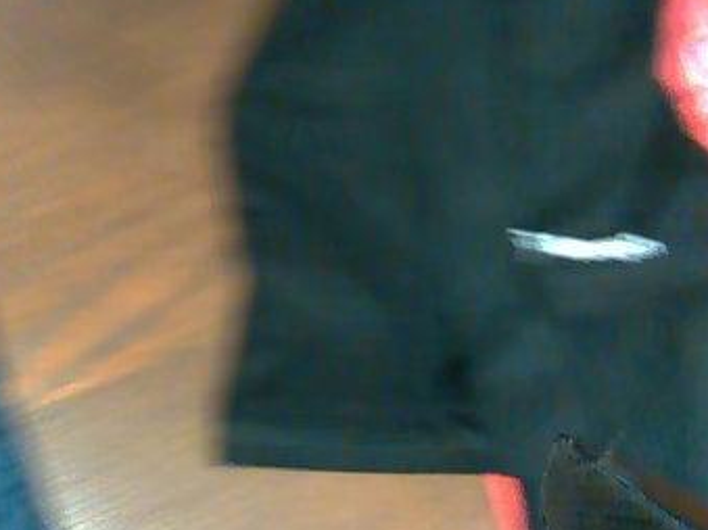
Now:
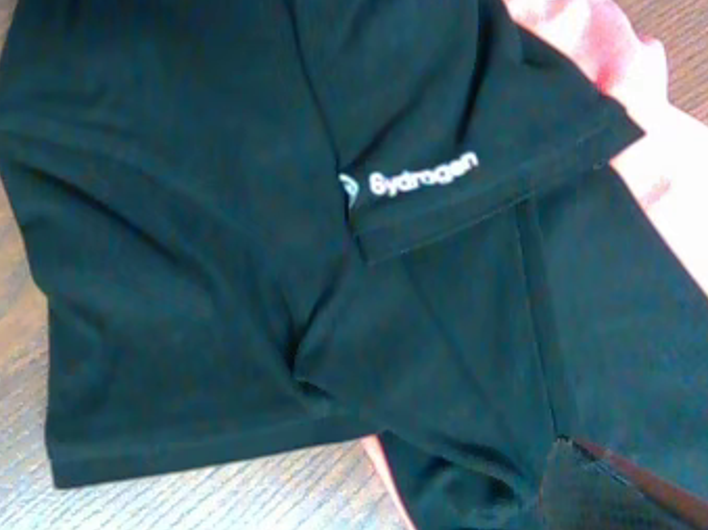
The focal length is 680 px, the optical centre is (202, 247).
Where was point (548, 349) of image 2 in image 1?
[676, 428]
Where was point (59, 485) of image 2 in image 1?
[213, 461]
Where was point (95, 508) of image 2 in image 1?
[242, 489]
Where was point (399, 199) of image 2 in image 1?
[571, 263]
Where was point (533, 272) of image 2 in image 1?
[671, 355]
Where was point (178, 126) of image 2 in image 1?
[386, 154]
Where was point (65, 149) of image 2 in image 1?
[281, 151]
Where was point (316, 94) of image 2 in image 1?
[511, 154]
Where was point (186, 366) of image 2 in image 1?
[353, 374]
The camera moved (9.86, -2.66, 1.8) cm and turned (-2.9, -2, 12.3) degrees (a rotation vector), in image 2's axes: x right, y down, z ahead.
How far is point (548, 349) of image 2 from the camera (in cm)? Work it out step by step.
Match in image 1: (676, 428)
Lens distortion: small
Corrected for the turn = (676, 428) rotated by (2.9, 2, -12.3) degrees = (733, 287)
Shift in x = 733 − 548 = 185 px
Pixels from centre = 733 − 202 = 531 px
Depth = (focal length × move right − pixels from centre × move ahead) ÷ shift = (680 × 9.86 − 531 × 1.8) ÷ 185 = (6704.8 − 955.8) ÷ 185 = 5749 ÷ 185 = 31.1 cm
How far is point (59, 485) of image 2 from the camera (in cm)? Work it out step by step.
Match in image 1: (213, 461)
Lens distortion: small
Corrected for the turn = (213, 461) rotated by (2.9, 2, -12.3) degrees = (277, 415)
Shift in x = 277 − 59 = 218 px
Pixels from centre = 277 − 202 = 75 px
Depth = (focal length × move right − pixels from centre × move ahead) ÷ shift = (680 × 9.86 − 75 × 1.8) ÷ 218 = (6704.8 − 135) ÷ 218 = 6569.8 ÷ 218 = 30.1 cm
